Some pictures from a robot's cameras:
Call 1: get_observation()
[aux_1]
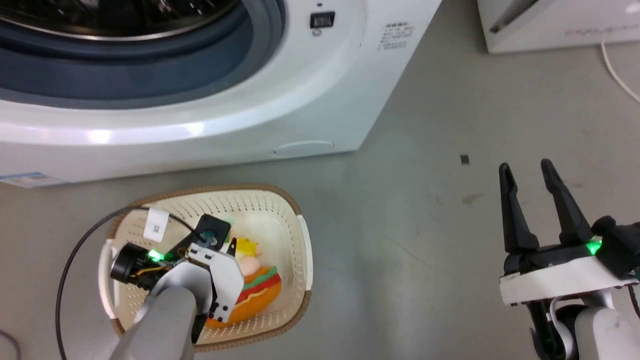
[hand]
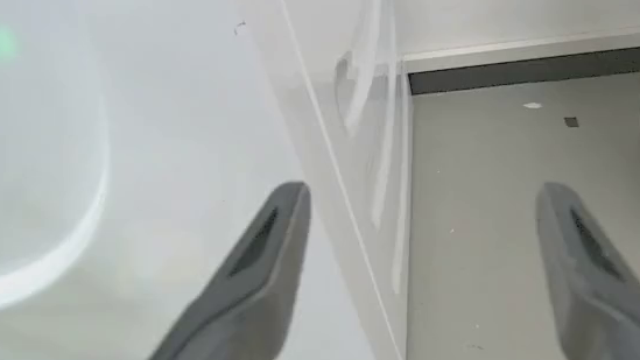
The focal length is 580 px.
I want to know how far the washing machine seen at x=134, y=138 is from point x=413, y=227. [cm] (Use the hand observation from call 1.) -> Roughly 45.3 centimetres.
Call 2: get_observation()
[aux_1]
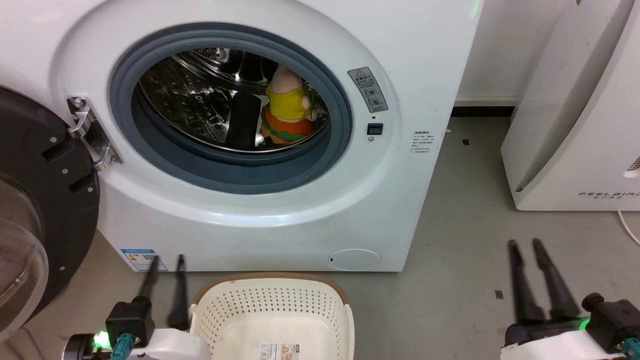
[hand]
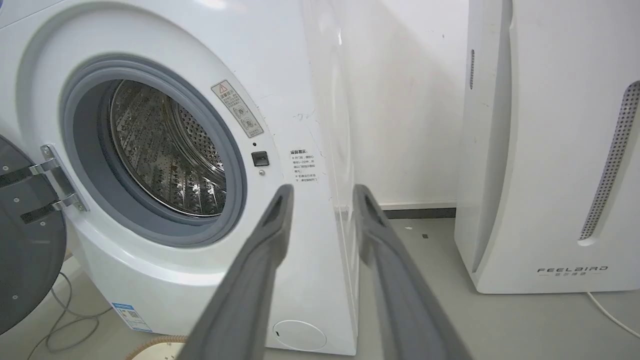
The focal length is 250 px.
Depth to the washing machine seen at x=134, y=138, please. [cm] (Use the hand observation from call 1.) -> Looks like 29.0 centimetres.
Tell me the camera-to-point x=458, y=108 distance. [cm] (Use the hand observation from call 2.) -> That's 72.8 centimetres.
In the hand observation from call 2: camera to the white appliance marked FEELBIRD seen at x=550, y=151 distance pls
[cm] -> The camera is 40.8 centimetres from the white appliance marked FEELBIRD seen at x=550, y=151.
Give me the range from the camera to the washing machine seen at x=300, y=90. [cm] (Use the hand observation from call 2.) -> It's about 28.6 centimetres away.
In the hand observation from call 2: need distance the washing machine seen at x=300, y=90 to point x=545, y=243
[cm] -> About 58.2 centimetres apart.
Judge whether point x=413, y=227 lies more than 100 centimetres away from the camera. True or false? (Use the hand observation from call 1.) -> false
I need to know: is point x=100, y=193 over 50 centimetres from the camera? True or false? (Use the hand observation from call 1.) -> false
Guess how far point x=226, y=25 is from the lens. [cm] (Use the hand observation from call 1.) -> 23.8 centimetres from the camera.
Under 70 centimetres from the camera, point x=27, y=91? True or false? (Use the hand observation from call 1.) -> true
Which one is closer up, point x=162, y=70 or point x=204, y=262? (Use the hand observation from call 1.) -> It's point x=162, y=70.
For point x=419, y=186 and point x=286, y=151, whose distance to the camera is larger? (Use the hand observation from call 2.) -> Point x=419, y=186 is the more distant one.
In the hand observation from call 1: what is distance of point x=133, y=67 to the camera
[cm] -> The camera is 26.0 centimetres from point x=133, y=67.
